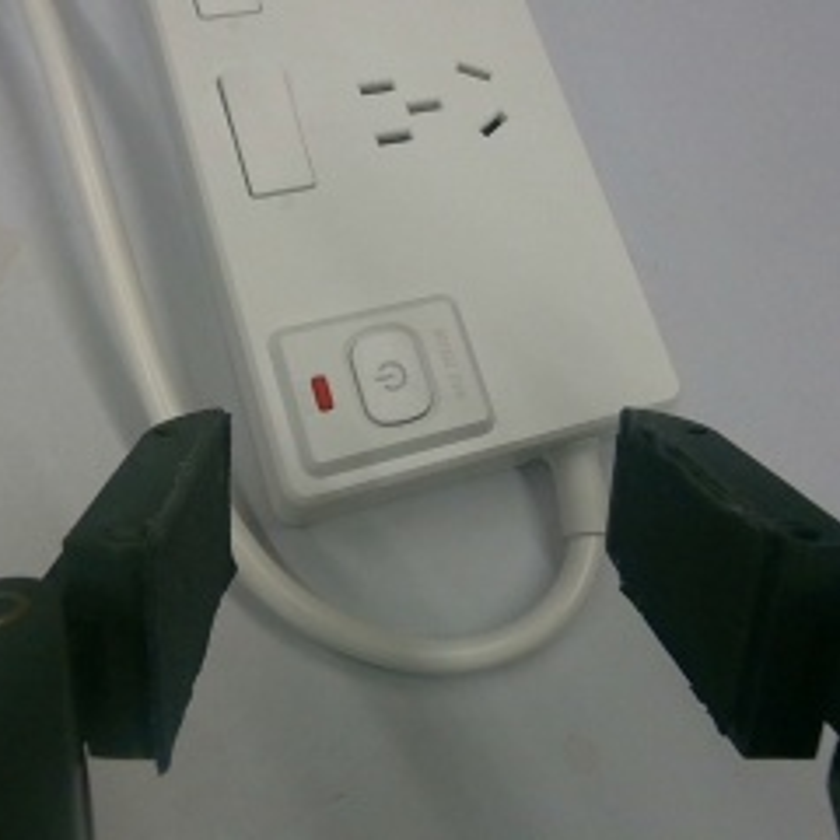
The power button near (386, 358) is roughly 1.4 centimetres across.
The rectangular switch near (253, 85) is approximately 1.3 centimetres in width.
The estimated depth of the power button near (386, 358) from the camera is 14.6 centimetres.
